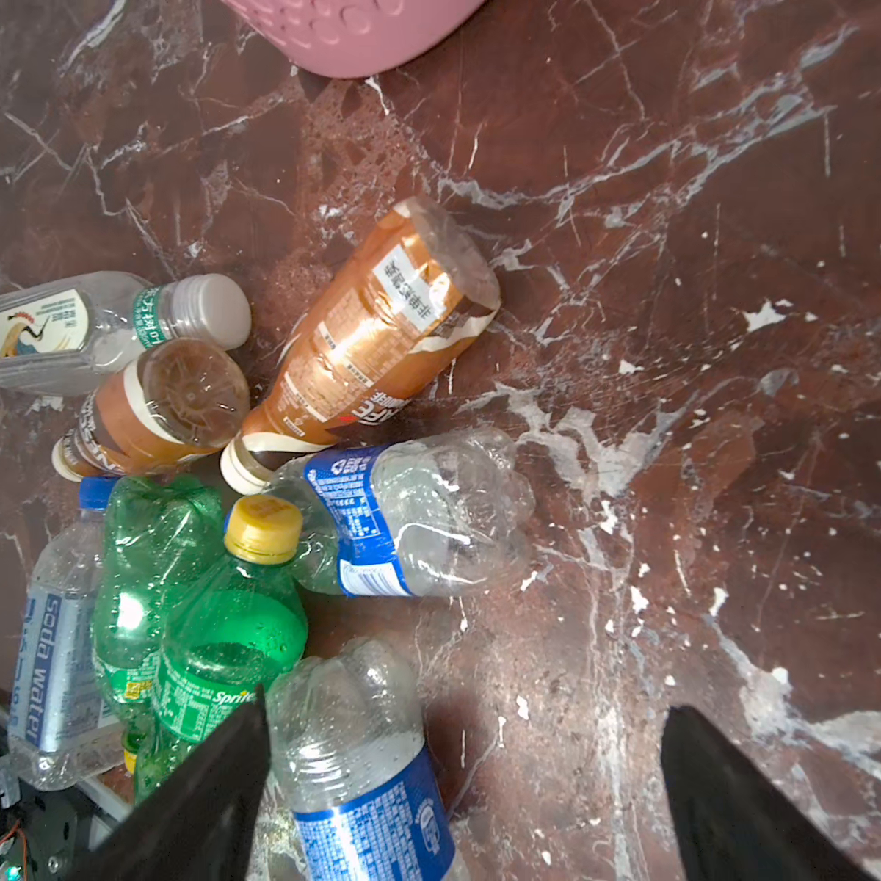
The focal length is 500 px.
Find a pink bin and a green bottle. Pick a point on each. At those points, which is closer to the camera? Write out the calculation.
Pink bin: pixel (341, 38), depth: about 23.8 cm
Green bottle: pixel (234, 631), depth: about 20.9 cm
Comparison: 20.9 < 23.8
Closer: green bottle
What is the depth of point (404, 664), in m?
0.22
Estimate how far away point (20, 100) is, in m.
0.44
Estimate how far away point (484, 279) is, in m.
0.20
